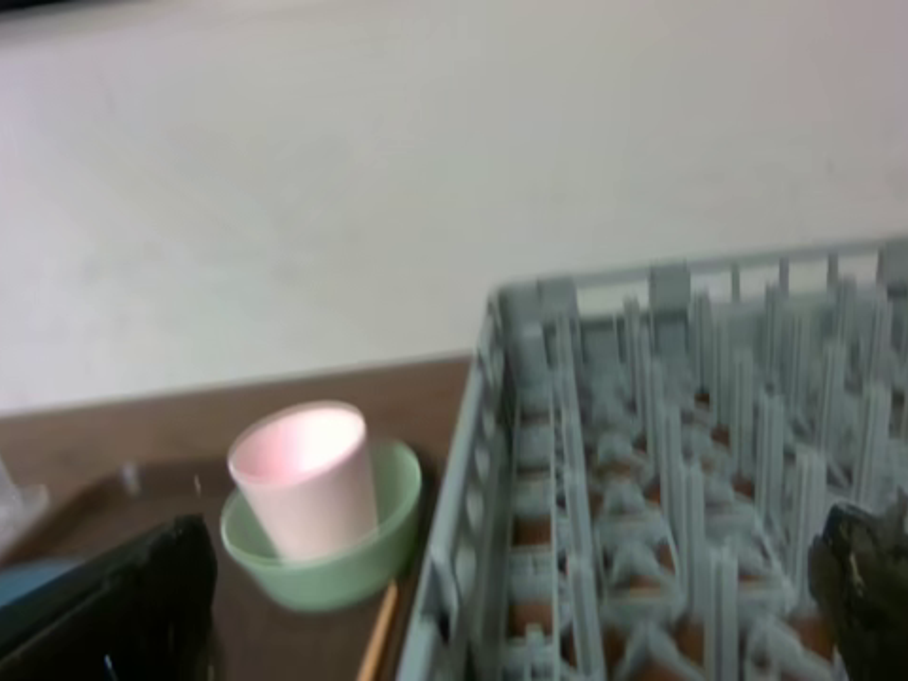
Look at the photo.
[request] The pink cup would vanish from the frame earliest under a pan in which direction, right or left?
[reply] right
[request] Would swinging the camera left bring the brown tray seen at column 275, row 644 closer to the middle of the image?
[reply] yes
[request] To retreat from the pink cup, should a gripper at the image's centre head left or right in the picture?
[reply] right
